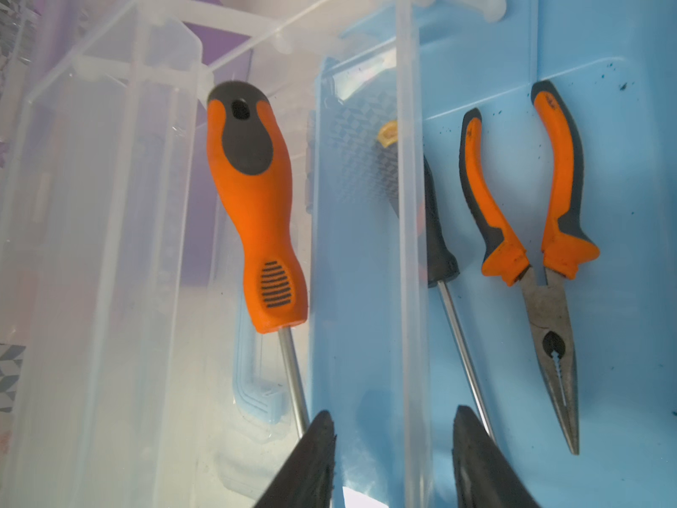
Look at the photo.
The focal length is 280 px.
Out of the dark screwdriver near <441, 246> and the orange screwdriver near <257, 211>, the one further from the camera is the dark screwdriver.
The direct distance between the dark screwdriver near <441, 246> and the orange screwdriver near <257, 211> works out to 0.104 metres.
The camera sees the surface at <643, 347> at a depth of 0.114 metres.
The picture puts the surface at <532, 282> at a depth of 0.136 metres.
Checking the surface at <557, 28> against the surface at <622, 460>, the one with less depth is the surface at <622, 460>.
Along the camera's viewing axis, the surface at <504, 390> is 0.140 metres out.
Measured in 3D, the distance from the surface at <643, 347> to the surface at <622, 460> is 0.047 metres.
